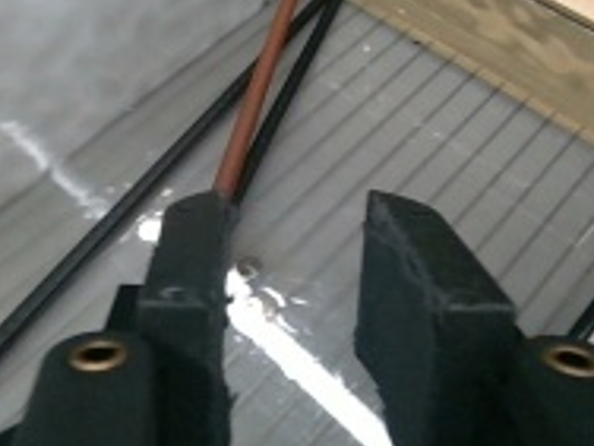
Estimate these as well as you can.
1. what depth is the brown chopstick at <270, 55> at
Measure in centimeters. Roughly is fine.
Maybe 24cm.
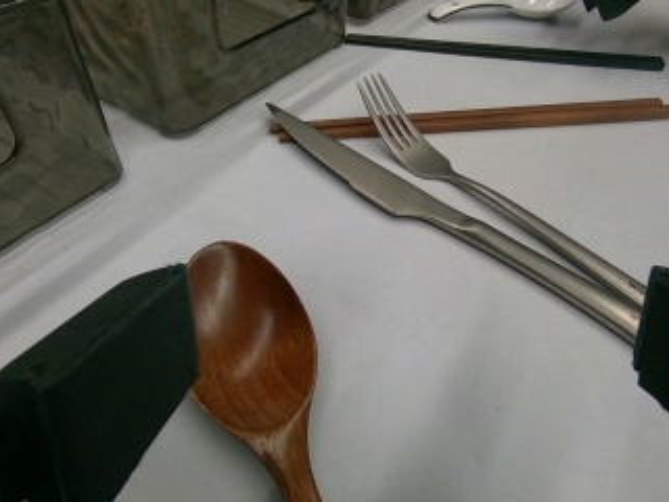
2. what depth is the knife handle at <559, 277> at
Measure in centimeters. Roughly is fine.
Maybe 18cm.
